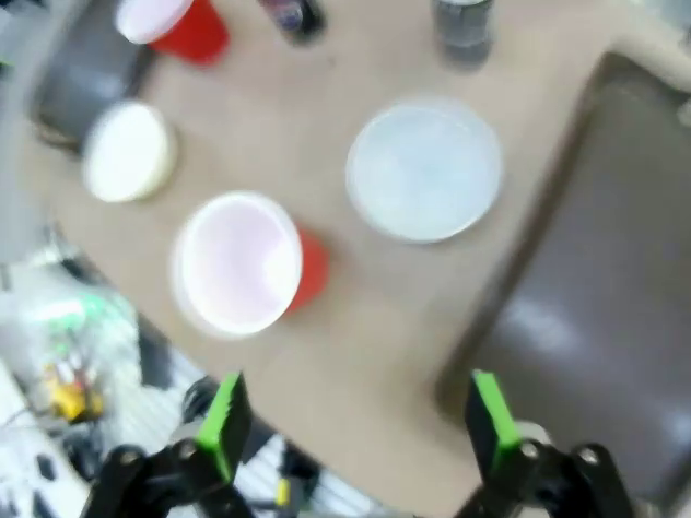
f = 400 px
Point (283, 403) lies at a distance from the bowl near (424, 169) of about 25.5 cm.
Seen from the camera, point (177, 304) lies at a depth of 40.8 cm.
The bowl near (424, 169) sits 33.0 cm from the camera.
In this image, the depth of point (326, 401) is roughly 35.4 cm.
